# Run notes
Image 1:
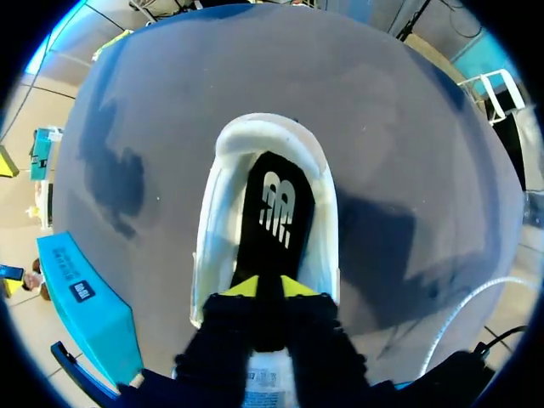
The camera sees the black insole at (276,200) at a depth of 141 mm.
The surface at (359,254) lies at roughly 179 mm from the camera.
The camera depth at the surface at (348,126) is 171 mm.
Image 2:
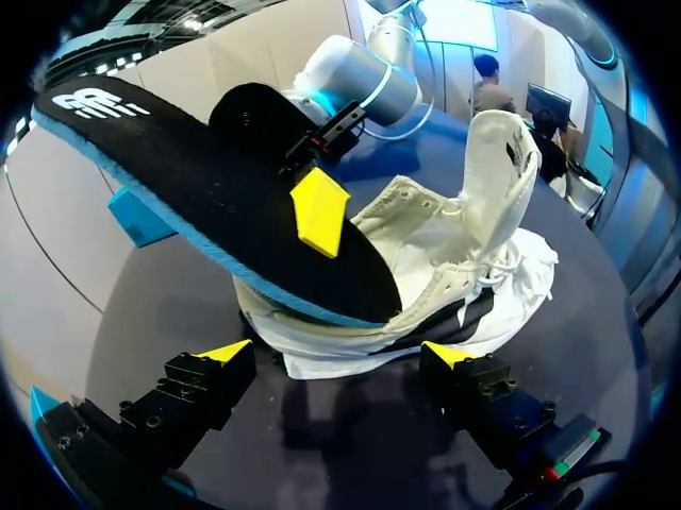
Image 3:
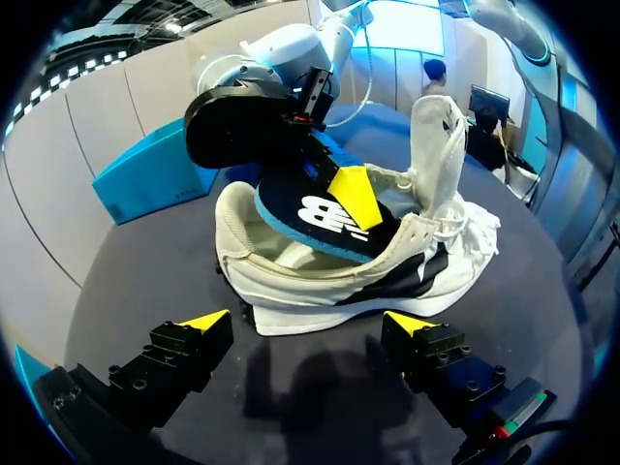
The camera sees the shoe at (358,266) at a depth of 115 mm.
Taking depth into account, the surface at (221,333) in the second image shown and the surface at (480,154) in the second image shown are 281 mm apart.
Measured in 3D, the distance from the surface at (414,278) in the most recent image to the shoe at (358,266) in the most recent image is 48 mm.
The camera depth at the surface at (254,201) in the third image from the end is 144 mm.
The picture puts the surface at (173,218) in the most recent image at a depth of 326 mm.
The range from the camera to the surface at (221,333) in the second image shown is 215 mm.
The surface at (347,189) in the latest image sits 118 mm from the camera.
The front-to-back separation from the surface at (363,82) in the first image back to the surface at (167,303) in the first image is 54 mm.
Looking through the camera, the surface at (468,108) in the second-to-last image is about 1403 mm away.
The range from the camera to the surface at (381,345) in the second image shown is 126 mm.
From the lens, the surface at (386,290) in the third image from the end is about 176 mm away.
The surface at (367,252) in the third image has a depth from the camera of 111 mm.
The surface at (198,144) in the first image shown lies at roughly 193 mm from the camera.
